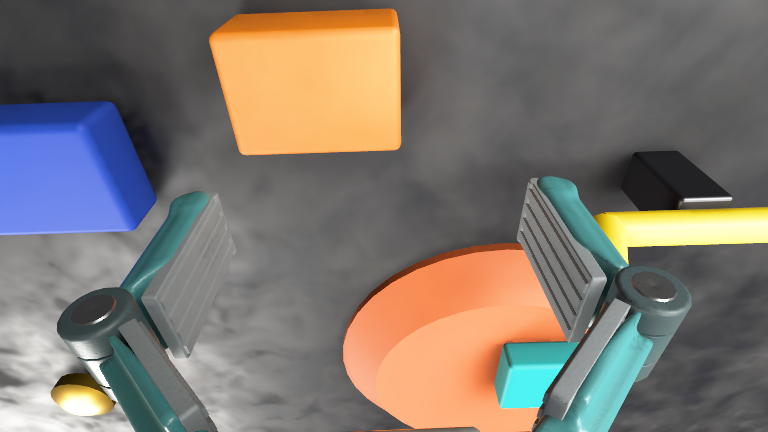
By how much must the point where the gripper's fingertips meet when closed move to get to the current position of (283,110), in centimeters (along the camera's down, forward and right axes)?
(-4.1, 2.9, -3.7)

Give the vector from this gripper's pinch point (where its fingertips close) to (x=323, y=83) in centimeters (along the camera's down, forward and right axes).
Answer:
(-5.0, 2.3, -2.0)

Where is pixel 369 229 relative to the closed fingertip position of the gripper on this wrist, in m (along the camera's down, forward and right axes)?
(0.009, 0.112, -0.006)

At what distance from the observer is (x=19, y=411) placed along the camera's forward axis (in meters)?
0.372

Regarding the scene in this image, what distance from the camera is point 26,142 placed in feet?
0.589

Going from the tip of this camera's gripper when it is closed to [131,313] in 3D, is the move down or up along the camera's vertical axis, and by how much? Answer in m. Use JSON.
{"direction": "down", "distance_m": 0.022}

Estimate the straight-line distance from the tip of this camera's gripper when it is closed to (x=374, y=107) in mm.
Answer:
51

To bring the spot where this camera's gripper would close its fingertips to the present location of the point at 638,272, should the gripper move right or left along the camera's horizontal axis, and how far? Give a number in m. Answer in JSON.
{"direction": "right", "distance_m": 0.060}

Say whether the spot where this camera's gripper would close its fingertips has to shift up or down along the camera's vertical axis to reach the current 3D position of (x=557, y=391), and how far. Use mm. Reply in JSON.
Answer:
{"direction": "down", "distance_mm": 32}

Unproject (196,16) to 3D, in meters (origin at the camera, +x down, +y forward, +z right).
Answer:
(-0.085, 0.177, -0.080)

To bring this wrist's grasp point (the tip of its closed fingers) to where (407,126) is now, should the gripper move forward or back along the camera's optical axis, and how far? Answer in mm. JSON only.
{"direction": "forward", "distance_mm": 72}

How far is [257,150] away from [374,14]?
2.88 inches

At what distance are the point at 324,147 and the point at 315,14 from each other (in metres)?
0.054

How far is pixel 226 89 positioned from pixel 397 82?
6.6 centimetres

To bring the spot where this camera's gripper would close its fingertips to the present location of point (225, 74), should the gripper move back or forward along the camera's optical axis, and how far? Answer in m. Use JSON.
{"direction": "forward", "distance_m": 0.020}

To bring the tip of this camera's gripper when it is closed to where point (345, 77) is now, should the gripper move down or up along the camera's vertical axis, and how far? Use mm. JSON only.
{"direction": "up", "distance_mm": 52}

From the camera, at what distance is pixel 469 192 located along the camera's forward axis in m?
0.233

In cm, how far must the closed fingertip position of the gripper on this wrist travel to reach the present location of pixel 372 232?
11.4

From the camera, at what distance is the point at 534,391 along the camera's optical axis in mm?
270

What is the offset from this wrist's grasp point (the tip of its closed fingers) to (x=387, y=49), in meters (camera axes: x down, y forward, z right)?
(-0.060, 0.015, 0.004)
